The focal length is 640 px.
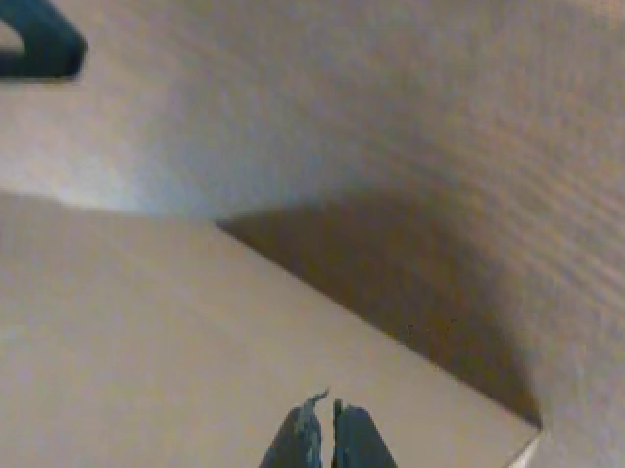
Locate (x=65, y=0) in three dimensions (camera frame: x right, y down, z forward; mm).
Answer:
(-163, -154, 417)

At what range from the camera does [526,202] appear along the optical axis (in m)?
0.260

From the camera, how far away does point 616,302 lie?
241mm

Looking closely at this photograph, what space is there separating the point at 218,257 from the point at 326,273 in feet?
0.178

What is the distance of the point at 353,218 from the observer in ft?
0.984

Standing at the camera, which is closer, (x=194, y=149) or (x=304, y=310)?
(x=304, y=310)

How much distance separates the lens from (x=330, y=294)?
0.997 feet

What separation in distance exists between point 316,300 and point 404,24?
0.135 meters

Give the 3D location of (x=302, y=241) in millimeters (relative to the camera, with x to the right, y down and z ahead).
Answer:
(-5, 4, 313)

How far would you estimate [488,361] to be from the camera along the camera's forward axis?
0.264m

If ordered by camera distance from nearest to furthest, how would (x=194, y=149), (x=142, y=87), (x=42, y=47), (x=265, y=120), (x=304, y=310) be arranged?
(x=42, y=47), (x=304, y=310), (x=265, y=120), (x=194, y=149), (x=142, y=87)

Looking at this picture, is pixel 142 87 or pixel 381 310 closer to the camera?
pixel 381 310

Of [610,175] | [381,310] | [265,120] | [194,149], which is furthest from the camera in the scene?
[194,149]

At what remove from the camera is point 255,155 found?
0.331 meters

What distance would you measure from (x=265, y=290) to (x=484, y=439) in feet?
0.336

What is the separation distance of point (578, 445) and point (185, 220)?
0.202 metres

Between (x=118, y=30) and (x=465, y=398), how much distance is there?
0.295m

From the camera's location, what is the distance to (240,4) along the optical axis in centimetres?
34.2

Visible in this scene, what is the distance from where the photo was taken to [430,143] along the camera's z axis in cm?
28.2

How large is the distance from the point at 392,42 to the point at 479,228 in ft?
0.318

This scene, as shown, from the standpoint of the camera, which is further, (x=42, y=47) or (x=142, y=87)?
(x=142, y=87)

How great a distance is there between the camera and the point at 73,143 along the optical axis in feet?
1.319

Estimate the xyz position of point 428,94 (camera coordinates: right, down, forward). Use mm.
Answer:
(52, -63, 284)
